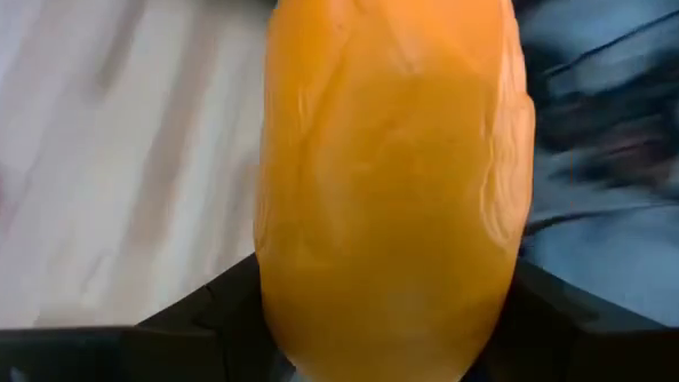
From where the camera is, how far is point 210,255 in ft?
1.360

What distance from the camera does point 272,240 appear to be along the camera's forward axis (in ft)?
0.239

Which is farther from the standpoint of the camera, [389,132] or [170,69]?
[170,69]

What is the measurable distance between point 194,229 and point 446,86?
0.396m

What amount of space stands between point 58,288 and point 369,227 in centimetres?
37.8

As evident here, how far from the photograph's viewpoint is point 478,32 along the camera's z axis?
0.065m

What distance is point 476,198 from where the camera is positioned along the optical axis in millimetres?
65

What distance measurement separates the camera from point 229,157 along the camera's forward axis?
452 mm

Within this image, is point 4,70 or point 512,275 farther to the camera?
point 4,70

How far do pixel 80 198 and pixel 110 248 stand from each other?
5.6 cm

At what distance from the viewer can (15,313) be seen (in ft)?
1.010

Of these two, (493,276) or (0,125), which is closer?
(493,276)

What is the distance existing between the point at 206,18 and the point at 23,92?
0.730ft

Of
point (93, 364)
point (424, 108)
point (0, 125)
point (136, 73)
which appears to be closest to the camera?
point (93, 364)

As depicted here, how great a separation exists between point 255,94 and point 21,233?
29.3 cm

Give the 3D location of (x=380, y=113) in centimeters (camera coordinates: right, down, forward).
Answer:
(0.7, -1.3, 6.4)

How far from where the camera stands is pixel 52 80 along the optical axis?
0.358 metres

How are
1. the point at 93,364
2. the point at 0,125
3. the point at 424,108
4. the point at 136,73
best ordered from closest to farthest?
the point at 93,364, the point at 424,108, the point at 0,125, the point at 136,73

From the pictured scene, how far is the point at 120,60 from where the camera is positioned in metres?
0.401

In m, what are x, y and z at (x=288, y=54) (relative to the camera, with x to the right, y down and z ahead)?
(-0.010, -0.026, 0.069)

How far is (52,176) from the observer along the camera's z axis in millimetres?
342

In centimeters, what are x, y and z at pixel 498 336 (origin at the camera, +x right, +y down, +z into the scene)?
(3.5, 3.2, 8.1)

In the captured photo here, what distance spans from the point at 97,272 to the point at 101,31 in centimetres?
25.7
